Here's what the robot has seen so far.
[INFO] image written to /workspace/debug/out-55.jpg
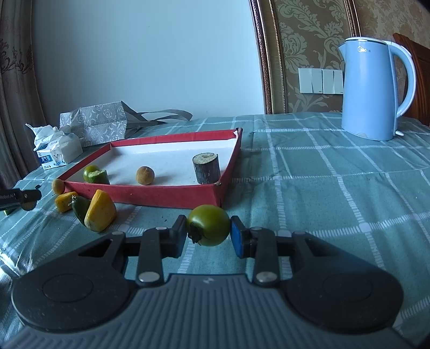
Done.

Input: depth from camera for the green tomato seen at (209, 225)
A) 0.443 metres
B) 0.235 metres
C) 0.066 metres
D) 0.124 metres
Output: D)
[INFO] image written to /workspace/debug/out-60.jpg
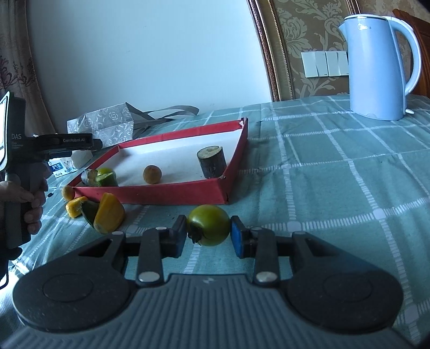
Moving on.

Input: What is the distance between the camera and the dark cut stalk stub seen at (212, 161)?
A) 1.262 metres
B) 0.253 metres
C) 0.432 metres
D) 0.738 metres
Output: B)
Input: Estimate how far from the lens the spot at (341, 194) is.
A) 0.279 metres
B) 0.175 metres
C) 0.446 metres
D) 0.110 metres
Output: B)
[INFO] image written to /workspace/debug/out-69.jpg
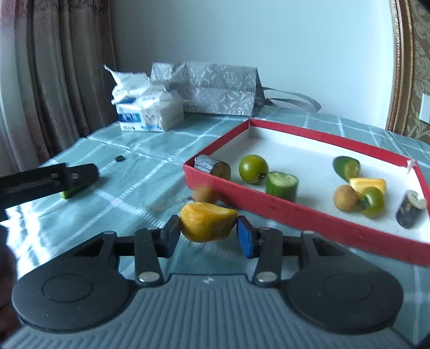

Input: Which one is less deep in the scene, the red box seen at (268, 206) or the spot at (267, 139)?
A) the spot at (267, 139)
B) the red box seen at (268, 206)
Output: B)
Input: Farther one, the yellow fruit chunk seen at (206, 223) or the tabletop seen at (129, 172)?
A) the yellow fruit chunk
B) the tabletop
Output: B)
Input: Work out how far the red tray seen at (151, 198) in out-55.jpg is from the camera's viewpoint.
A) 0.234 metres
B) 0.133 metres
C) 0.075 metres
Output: A)
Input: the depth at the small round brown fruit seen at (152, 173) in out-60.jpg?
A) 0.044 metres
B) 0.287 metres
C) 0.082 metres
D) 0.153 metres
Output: B)
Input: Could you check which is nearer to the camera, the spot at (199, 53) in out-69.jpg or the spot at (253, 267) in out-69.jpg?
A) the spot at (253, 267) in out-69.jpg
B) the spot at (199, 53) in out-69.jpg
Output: A)
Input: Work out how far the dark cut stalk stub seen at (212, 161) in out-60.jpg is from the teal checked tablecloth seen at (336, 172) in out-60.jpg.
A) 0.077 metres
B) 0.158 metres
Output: B)
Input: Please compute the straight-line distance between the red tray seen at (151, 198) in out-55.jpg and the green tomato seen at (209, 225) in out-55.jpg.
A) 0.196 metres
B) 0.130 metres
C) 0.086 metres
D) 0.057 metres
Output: B)
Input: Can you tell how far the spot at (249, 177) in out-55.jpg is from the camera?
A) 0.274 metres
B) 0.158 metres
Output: A)
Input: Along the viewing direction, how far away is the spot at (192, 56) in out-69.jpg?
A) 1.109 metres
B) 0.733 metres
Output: B)
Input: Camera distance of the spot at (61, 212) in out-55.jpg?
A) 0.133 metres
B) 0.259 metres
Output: B)
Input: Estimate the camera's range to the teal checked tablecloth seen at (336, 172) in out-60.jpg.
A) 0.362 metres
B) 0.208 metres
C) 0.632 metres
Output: B)
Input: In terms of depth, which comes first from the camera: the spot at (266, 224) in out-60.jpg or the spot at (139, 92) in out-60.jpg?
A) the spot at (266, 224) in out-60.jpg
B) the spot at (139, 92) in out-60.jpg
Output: A)
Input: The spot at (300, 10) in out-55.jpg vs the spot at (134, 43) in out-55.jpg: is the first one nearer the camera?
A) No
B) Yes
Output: B)
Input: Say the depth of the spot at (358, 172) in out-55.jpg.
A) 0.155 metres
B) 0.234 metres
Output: B)
